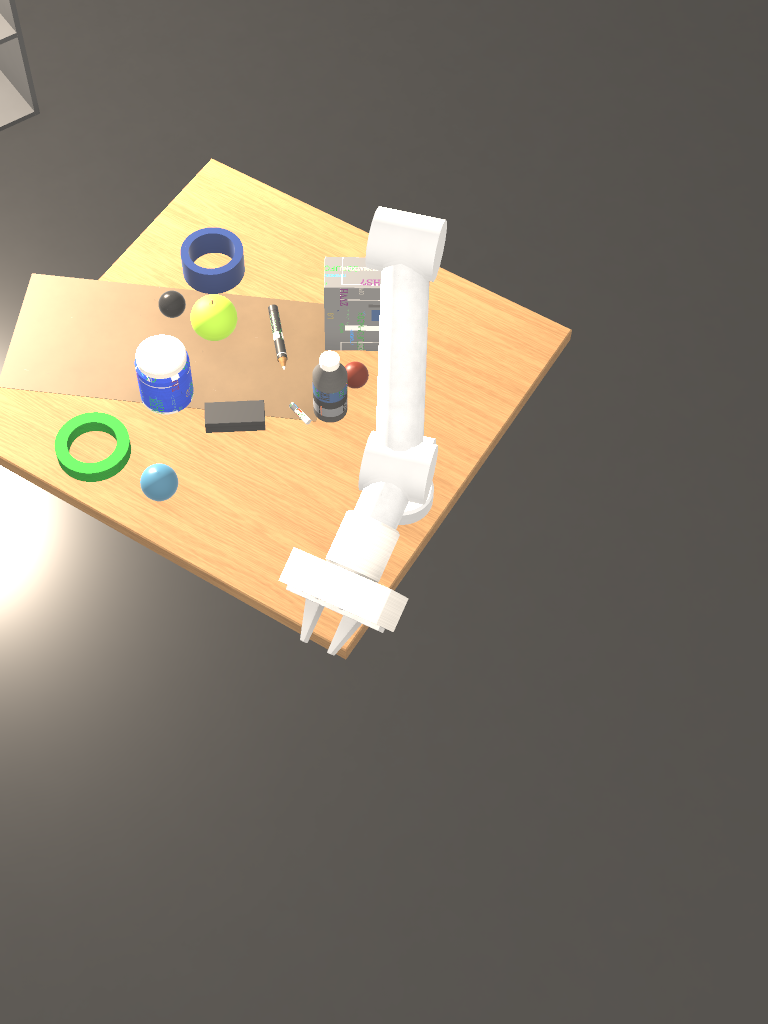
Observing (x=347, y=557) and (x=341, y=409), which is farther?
(x=341, y=409)

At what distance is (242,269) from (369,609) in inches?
37.72

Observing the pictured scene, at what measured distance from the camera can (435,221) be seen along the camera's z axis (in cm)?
180.1

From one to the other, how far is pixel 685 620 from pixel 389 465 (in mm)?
1320

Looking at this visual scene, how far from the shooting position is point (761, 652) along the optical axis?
2.963m

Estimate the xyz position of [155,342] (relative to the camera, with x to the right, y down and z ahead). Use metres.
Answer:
(-0.349, -0.259, 2.394)

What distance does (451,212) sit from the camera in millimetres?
3539

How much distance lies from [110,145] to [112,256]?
33.8cm

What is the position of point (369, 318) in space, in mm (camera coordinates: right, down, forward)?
(-23, -303, 2457)

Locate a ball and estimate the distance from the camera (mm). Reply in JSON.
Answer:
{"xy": [172, 304], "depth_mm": 2521}

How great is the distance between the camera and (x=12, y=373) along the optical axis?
8.169 feet

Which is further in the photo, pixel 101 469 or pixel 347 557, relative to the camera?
pixel 101 469

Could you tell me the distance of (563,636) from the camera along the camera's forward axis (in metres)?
2.973

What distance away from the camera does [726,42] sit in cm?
385.2

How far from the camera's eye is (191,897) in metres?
2.692

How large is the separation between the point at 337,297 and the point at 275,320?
0.162 metres

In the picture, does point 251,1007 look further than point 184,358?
Yes

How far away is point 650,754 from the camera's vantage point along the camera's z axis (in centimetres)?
284.8
